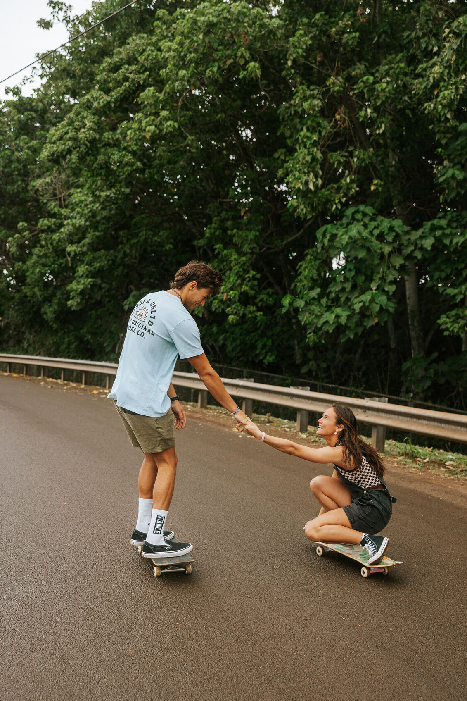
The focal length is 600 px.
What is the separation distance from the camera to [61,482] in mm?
6186

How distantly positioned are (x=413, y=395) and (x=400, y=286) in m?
3.06

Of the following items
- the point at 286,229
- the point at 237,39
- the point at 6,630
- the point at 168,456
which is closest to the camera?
the point at 6,630

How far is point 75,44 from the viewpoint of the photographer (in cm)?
1933

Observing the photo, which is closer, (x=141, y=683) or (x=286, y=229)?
(x=141, y=683)

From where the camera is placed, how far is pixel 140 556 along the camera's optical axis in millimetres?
4366

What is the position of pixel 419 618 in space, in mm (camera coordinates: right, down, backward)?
(1116, 1606, -3566)

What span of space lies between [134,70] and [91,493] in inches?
475

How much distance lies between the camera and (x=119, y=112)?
615 inches

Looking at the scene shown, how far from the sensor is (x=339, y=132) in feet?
44.3

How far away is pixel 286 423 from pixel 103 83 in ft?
34.5

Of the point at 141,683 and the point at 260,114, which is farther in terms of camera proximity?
the point at 260,114

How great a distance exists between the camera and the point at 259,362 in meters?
19.9

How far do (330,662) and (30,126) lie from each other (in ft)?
76.5

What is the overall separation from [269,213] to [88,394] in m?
7.10

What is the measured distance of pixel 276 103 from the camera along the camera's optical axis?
14.5 metres

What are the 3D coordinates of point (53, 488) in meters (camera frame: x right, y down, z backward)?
(-1.80, 1.38, -5.96)

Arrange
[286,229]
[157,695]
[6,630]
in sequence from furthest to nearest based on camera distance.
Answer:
[286,229] > [6,630] > [157,695]

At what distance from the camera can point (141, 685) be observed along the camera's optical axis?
2.77 meters

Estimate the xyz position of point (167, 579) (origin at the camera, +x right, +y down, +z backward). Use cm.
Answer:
(-45, 155, -403)

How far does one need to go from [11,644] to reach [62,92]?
19.9m

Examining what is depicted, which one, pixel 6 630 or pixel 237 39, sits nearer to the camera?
pixel 6 630

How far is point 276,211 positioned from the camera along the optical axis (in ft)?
54.2
